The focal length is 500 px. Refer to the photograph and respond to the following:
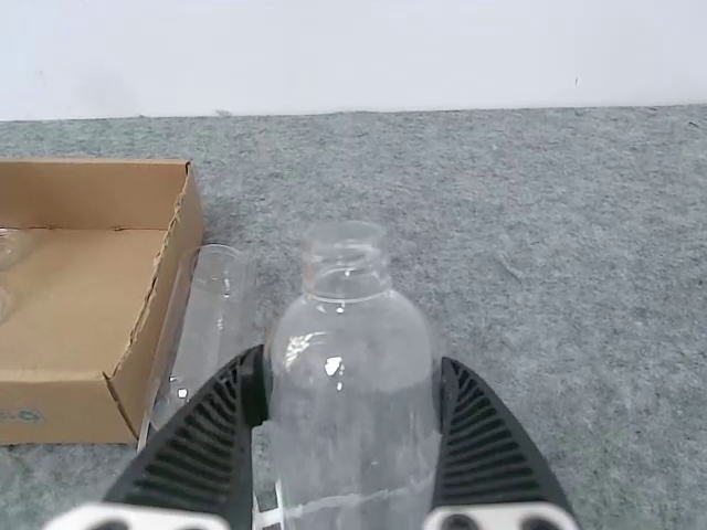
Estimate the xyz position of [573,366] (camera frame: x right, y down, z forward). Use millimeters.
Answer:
(117, 56, 280)

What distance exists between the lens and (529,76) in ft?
1.59

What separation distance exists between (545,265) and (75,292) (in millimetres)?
296

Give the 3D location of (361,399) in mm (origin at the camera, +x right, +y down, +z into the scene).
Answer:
(-1, 34, 126)

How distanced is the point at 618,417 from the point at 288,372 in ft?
0.68

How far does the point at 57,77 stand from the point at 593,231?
451 mm

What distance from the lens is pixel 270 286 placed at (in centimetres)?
30.9

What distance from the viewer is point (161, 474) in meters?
0.09

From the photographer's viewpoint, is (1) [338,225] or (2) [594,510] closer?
(2) [594,510]

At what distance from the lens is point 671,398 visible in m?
0.27

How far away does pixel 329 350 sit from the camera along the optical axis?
128 mm

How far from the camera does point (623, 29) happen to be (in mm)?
465

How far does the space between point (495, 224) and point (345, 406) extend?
269 millimetres

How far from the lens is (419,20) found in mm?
434

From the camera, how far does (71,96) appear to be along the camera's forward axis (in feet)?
1.42

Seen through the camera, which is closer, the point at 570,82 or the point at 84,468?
the point at 84,468

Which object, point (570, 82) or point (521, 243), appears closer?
point (521, 243)
